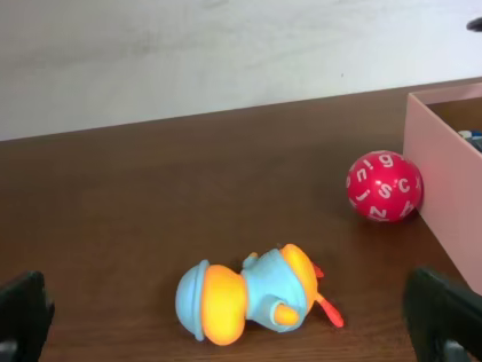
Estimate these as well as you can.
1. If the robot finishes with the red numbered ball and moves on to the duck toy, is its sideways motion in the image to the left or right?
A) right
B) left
B
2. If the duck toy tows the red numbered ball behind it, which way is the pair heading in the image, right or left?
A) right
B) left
B
